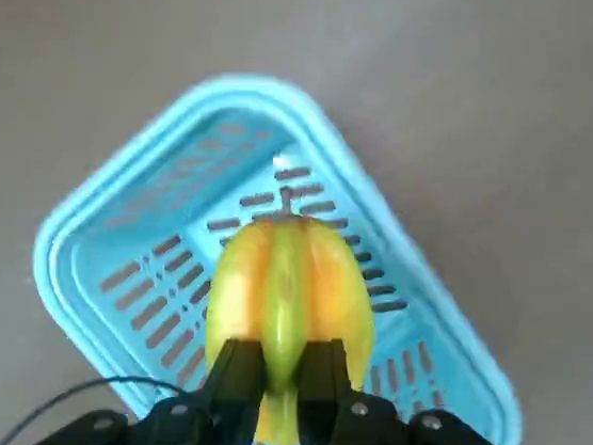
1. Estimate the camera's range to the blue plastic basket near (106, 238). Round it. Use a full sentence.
Along the camera's viewing axis, the blue plastic basket near (106, 238) is 32 centimetres out.
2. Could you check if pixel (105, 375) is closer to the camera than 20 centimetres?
Nope.
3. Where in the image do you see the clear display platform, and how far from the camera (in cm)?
No clear display platform in view, so I can't say.
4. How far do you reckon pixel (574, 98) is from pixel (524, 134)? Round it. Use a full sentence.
distance from pixel (574, 98) to pixel (524, 134) is roughly 5 centimetres
